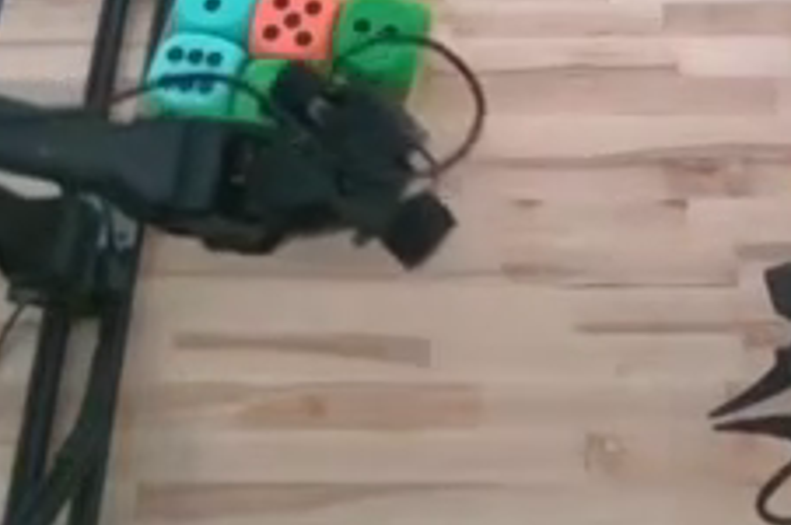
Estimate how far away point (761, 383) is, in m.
0.798
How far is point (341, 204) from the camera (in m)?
0.735
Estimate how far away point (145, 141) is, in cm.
73.3
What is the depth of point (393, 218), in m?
0.868
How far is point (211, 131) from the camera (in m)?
0.750
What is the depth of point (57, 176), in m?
0.720
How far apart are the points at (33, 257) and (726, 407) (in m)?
0.551
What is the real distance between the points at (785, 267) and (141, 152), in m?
0.446
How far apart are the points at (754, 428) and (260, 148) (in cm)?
40.0
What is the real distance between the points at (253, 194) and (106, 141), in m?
0.099
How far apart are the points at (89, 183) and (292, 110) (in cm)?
19.3
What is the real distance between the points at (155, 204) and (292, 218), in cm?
8.9
